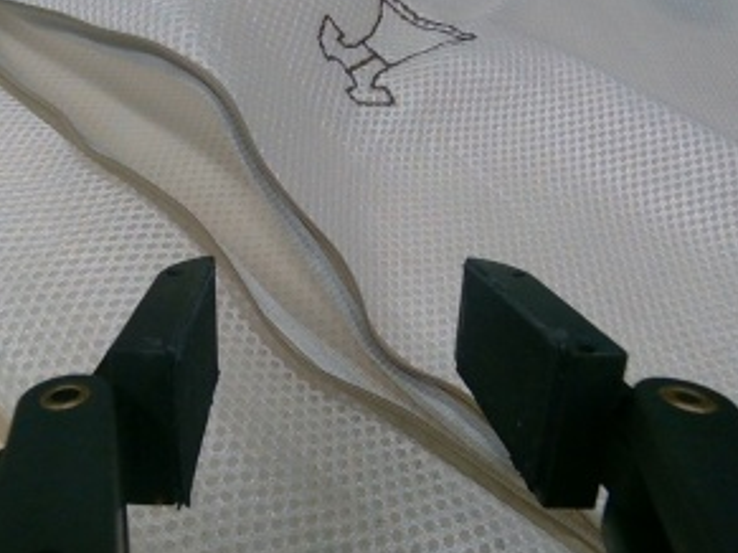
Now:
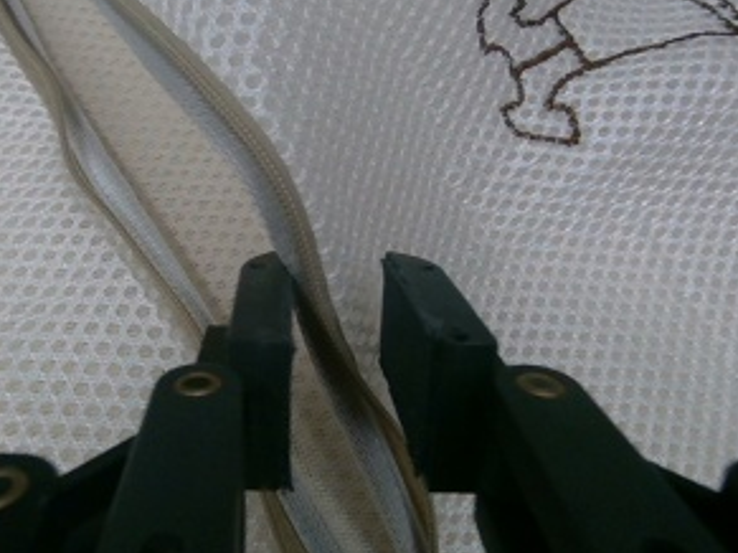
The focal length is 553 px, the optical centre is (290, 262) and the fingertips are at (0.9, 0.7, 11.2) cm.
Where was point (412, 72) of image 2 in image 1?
[289, 70]
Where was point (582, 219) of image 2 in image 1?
[409, 145]
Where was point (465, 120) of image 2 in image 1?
[325, 95]
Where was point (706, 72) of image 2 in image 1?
[453, 58]
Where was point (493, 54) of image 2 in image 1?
[332, 61]
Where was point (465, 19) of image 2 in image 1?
[311, 40]
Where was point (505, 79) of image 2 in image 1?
[343, 74]
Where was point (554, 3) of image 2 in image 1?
[361, 36]
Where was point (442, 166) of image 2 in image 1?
[319, 120]
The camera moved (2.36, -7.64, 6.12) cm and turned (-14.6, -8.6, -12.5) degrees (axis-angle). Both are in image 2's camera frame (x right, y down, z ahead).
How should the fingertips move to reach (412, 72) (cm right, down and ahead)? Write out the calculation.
Same point in image 1: (289, 70)
Lens distortion: small
With the camera's turn undone = (289, 70) rotated by (14.6, 8.6, 12.5) degrees = (443, -97)
Disparity in y = -97 - 72 = -169 px
Pixels from centre = -97 - 262 = -359 px
Depth = (focal length × move down - pixels from centre × move ahead) / disparity = (553 × (-7.64) - (-359) × 6.12) / (-169) = (-4224.92 - (-2197.08)) / (-169) = -2027.84 / (-169) = 12.0 cm
Right of the camera = (x - centre x) × depth / focal length = (412 - 290) × 12.0 / 553 = 2.6 cm
Down from the camera = (y - centre y) × depth / focal length = (72 - 262) × 12.0 / 553 = -4.1 cm
Offset = (right, down, depth) - fingertips = (2.6, -4.1, 12.0) - (0.9, 0.7, 11.2) = (1.7, -4.8, 0.8) cm
Between the fingers? no
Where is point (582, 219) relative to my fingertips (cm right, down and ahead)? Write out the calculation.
Same point in image 1: (409, 145)
Lens distortion: small
With the camera's turn undone = (409, 145) rotated by (14.6, 8.6, 12.5) degrees = (557, 20)
Disparity in y = 20 - 219 = -199 px
Pixels from centre = 20 - 262 = -242 px
Depth = (focal length × move down - pixels from centre × move ahead) / disparity = (553 × (-7.64) - (-242) × 6.12) / (-199) = (-4224.92 - (-1481.04)) / (-199) = -2743.88 / (-199) = 13.8 cm
Right of the camera = (x - centre x) × depth / focal length = (582 - 290) × 13.8 / 553 = 7.3 cm
Down from the camera = (y - centre y) × depth / focal length = (219 - 262) × 13.8 / 553 = -1.1 cm
Offset = (right, down, depth) - fingertips = (7.3, -1.1, 13.8) - (0.9, 0.7, 11.2) = (6.4, -1.8, 2.6) cm
Between the fingers? no
